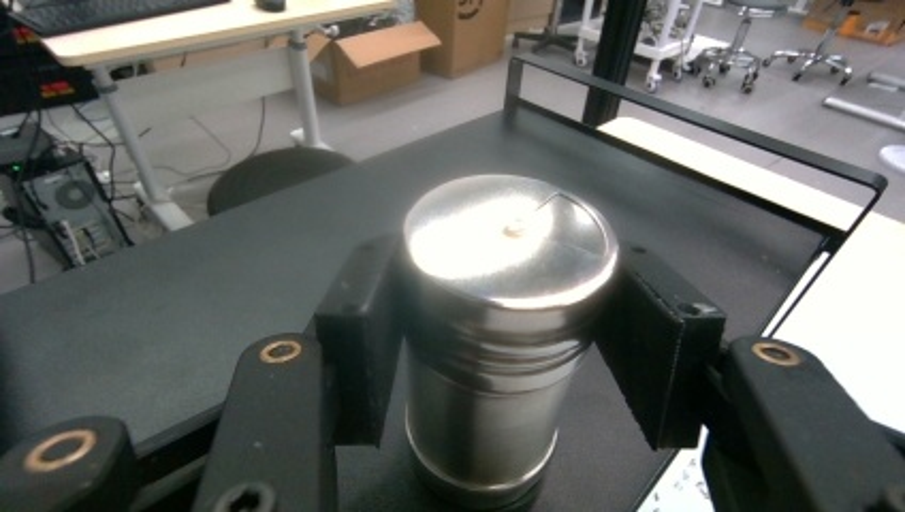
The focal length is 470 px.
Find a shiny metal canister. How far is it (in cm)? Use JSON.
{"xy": [502, 329], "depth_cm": 6.5}
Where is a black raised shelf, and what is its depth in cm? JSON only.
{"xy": [161, 310], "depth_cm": 17.0}
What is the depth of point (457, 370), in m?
0.073
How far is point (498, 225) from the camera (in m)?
0.075
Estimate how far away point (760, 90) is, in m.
2.605
